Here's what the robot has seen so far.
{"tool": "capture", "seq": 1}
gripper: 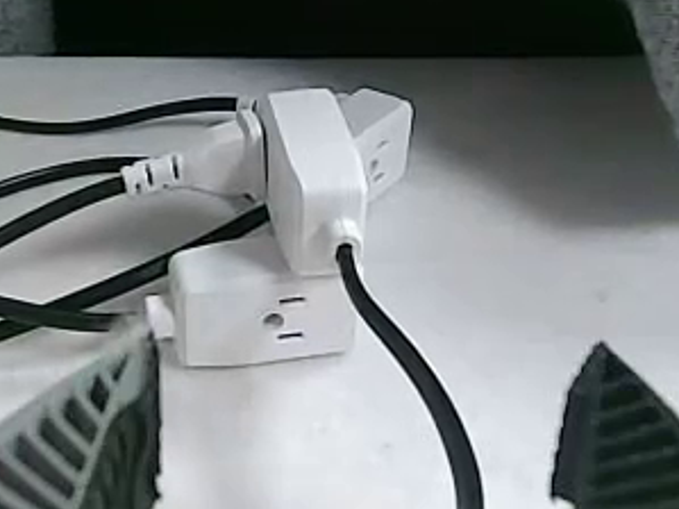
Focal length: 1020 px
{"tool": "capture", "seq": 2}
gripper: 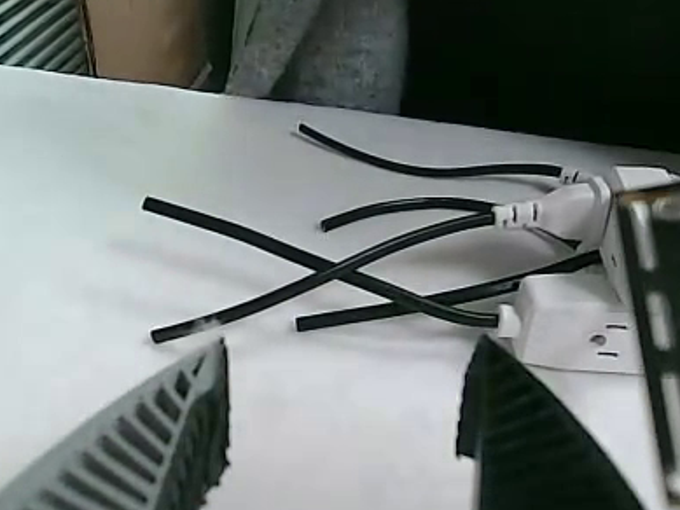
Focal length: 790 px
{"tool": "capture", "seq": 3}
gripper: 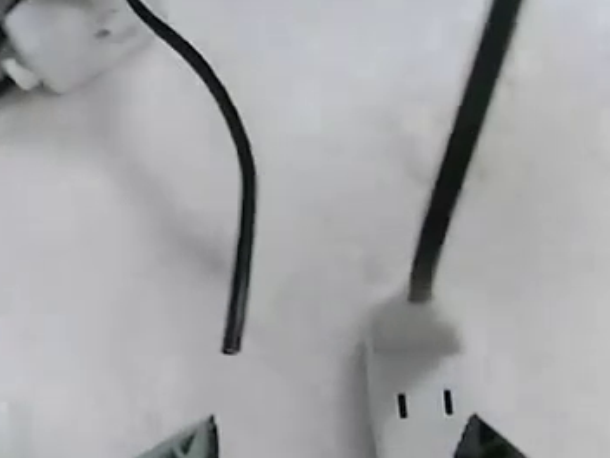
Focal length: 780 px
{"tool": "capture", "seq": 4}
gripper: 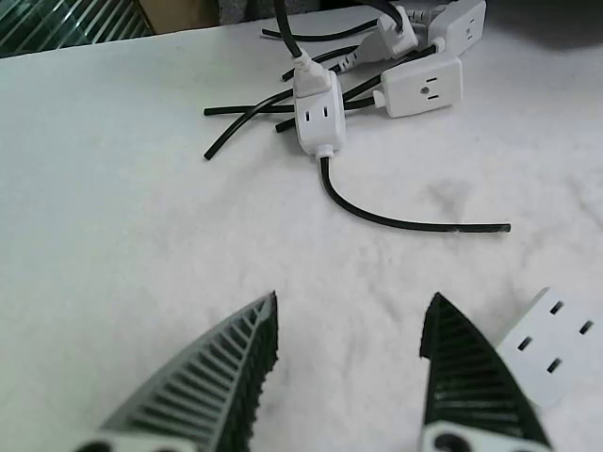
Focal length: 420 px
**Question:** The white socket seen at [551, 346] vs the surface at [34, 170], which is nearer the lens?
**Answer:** white socket seen at [551, 346]

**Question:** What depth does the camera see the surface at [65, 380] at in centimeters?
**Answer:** 21.1

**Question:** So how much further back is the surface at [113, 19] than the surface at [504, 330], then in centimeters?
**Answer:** 75.6

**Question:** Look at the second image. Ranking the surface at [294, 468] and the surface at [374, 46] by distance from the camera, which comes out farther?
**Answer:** surface at [374, 46]

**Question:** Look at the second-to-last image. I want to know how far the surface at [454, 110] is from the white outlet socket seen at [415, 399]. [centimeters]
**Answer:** 9.4

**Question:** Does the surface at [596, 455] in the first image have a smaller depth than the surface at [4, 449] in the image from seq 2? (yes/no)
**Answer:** yes

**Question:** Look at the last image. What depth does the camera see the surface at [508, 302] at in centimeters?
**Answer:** 19.6

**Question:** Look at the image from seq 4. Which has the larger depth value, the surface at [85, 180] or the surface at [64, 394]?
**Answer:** surface at [85, 180]

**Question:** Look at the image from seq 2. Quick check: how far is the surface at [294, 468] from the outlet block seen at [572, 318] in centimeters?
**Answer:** 10.4

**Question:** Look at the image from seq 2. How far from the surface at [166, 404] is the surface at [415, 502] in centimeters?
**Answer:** 14.2

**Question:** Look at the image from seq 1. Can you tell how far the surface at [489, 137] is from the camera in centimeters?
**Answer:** 37.7

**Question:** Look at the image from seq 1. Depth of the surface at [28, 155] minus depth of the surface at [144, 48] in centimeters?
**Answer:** -11.7

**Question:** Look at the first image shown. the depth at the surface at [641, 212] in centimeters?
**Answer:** 34.7

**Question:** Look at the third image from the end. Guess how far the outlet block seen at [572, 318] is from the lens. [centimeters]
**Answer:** 26.9

